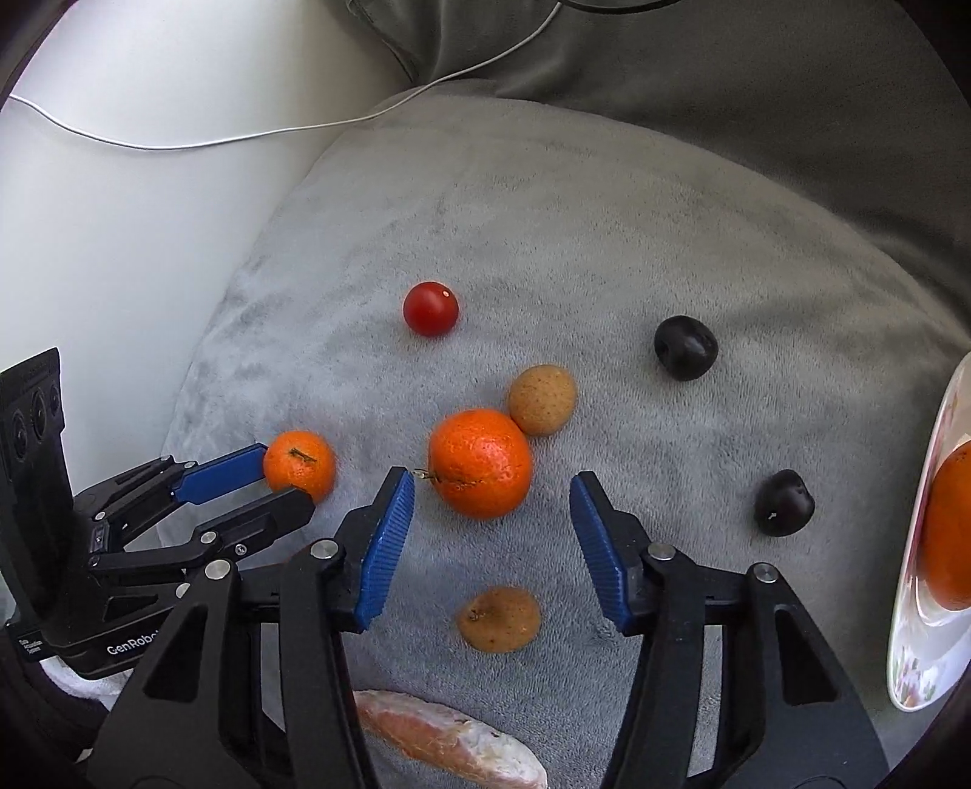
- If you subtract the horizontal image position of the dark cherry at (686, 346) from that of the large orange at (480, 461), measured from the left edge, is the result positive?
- No.
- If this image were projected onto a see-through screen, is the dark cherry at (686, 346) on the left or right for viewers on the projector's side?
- Right.
